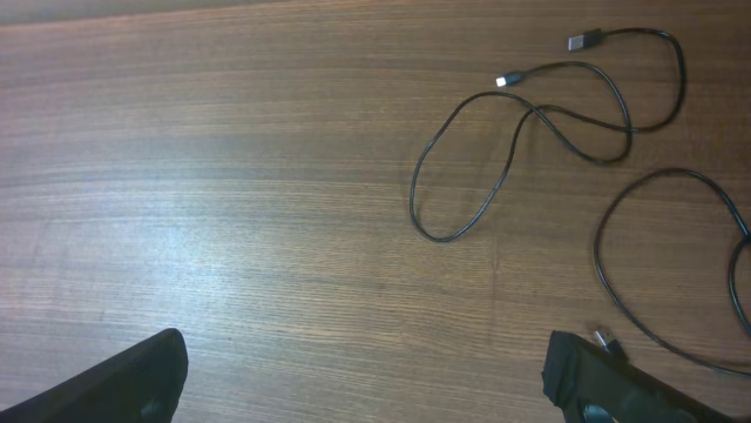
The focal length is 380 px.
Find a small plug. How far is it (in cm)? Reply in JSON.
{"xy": [588, 40], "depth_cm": 37.9}
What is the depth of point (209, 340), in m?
0.35
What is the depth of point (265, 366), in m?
0.34
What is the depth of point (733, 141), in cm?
33.4
